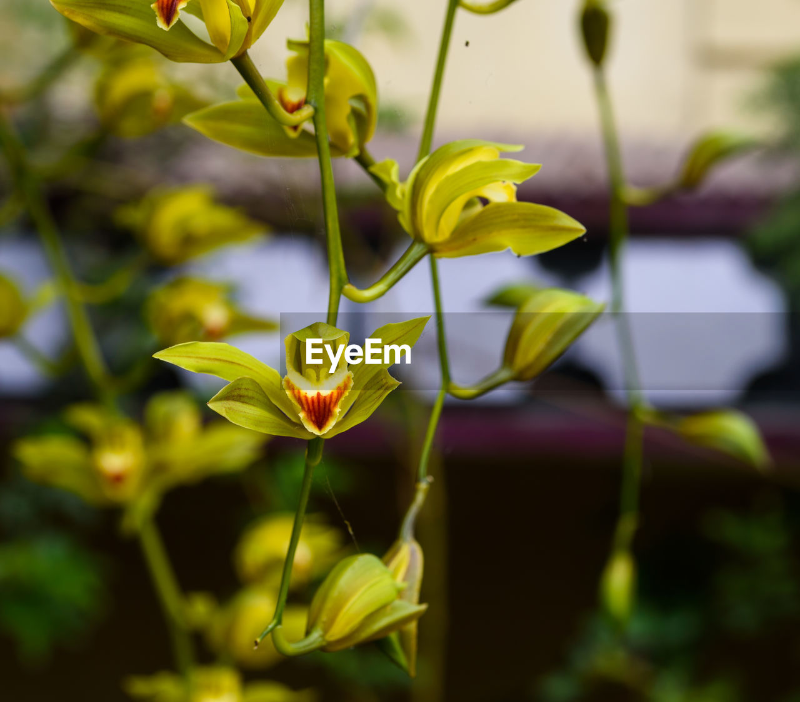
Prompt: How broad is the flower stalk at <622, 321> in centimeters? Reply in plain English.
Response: It measures about 0.3 cm.

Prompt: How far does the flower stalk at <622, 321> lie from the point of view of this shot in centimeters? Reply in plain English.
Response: I'd estimate 32.9 cm.

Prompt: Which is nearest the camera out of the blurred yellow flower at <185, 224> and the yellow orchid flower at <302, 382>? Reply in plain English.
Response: The yellow orchid flower is the nearer one.

